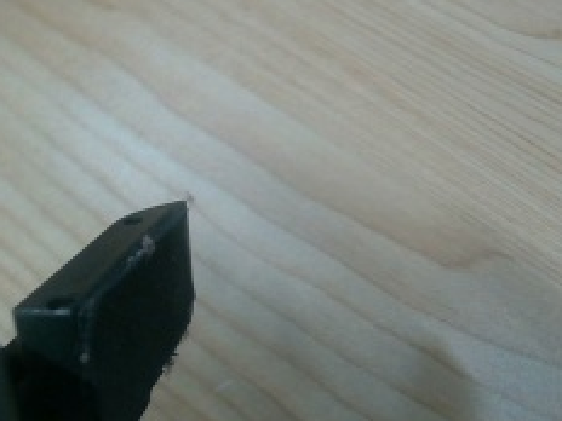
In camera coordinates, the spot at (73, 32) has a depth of 0.160 m.
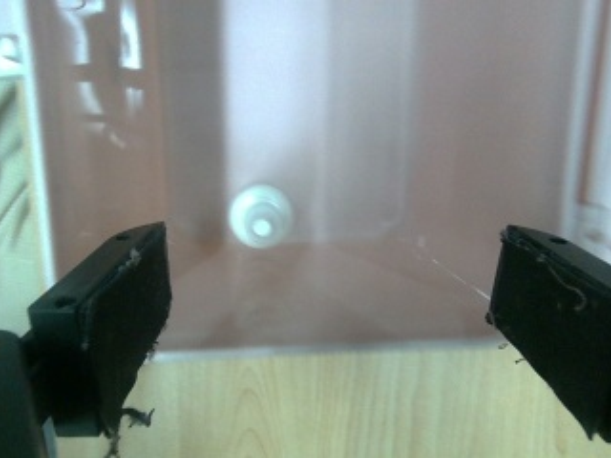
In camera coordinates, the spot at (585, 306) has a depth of 0.072 m.
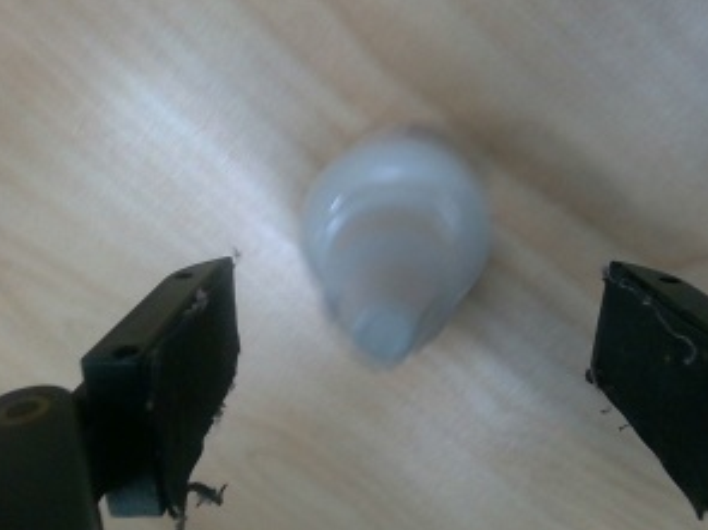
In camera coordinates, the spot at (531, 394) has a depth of 0.144 m.
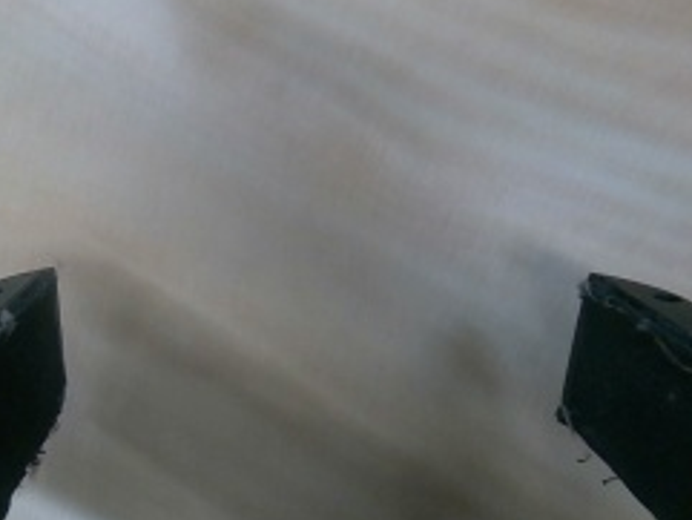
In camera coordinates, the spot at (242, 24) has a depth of 0.122 m.
